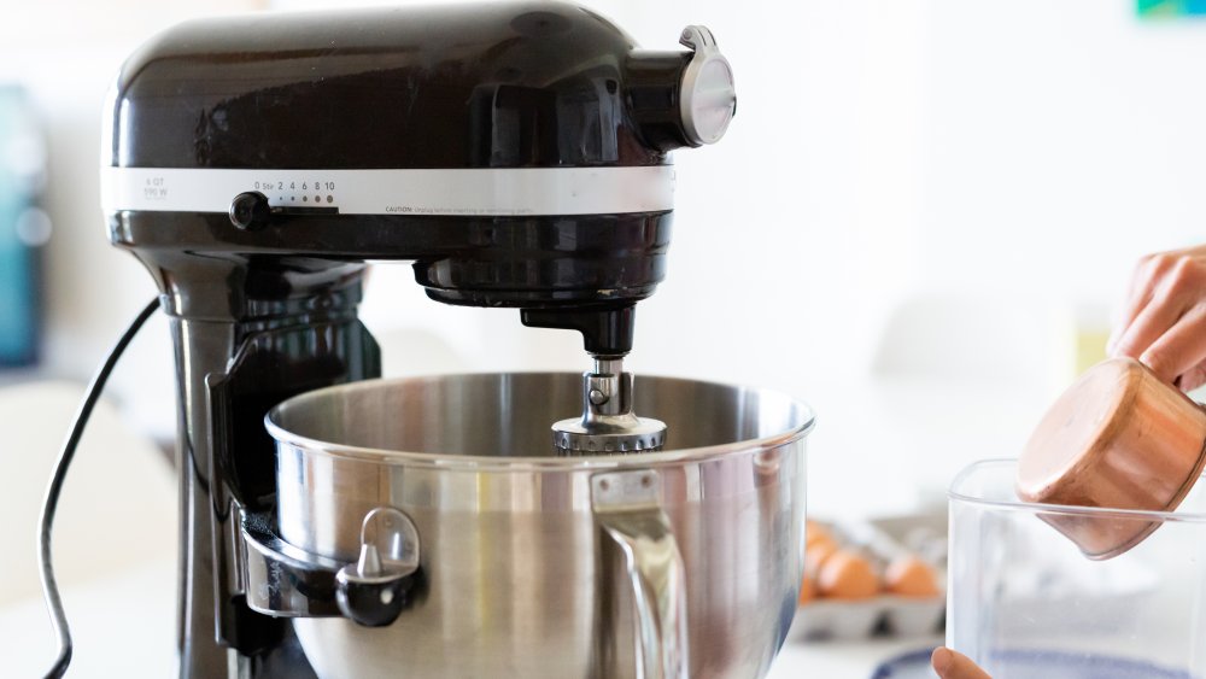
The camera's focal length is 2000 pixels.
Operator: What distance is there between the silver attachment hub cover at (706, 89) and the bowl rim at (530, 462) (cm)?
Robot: ~20.2 centimetres
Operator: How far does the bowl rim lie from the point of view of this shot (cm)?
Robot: ~84.3 centimetres
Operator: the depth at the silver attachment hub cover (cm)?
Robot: ~92.5 centimetres
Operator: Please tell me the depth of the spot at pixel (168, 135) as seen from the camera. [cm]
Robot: ~99.8 centimetres
